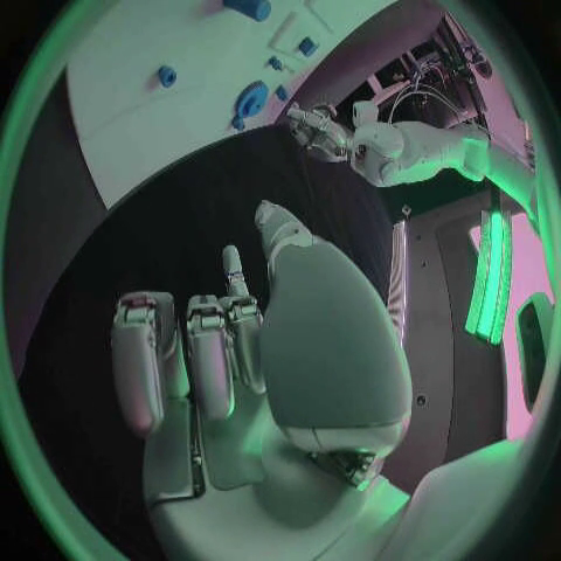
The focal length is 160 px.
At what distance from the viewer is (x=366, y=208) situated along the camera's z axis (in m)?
1.47

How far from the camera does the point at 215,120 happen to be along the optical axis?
18.6 cm

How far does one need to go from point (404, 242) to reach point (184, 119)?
8.769 feet

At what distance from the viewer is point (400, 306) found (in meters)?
1.37

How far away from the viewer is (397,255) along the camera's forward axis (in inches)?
70.88

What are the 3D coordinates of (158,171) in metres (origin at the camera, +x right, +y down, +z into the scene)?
(-0.174, -0.128, 0.173)

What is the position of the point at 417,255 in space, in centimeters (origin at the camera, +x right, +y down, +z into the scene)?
(187.6, -25.5, 158.4)

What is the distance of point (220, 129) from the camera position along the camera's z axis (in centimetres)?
21.2

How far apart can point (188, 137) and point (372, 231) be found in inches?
68.45

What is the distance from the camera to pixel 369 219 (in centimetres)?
148.1

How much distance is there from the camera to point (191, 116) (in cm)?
14.1

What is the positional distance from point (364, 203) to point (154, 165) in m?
1.77

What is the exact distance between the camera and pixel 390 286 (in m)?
1.58

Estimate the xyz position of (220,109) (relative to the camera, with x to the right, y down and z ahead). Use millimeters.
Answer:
(-82, -199, 170)

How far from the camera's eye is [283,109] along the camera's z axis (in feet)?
0.97

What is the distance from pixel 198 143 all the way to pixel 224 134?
0.205ft
